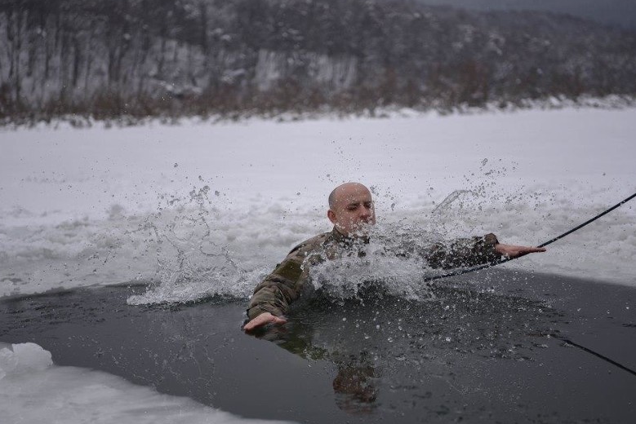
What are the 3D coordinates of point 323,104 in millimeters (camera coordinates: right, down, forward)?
(185, -3468, 21151)

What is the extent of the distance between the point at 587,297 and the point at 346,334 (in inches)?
61.0

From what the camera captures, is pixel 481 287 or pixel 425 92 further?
pixel 425 92

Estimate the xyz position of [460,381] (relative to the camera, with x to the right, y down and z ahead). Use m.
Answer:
(0.56, 0.67, 2.57)

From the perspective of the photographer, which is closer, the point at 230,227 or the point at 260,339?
the point at 260,339

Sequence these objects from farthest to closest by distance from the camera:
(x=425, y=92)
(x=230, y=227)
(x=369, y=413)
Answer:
(x=425, y=92) → (x=230, y=227) → (x=369, y=413)

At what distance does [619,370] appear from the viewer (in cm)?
262

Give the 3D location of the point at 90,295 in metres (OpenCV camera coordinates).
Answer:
(-1.53, 0.56, 4.42)

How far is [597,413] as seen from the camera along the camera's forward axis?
223 cm

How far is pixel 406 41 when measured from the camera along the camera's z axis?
4445cm

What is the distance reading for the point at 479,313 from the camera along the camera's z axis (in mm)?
3476

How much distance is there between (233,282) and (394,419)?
7.70 feet

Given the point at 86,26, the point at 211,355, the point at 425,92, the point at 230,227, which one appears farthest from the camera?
the point at 86,26

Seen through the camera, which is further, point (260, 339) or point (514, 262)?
point (514, 262)

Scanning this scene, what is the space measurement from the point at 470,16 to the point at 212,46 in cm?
2426

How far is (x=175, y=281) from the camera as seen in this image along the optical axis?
181 inches

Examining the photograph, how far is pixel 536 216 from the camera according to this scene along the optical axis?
6082 mm

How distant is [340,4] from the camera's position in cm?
4753

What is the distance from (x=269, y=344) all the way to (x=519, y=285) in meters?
1.82

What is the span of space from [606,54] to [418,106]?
83.2 feet

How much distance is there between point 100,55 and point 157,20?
517cm

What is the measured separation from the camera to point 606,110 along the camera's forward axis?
20.6 meters

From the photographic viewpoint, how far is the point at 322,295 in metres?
3.89
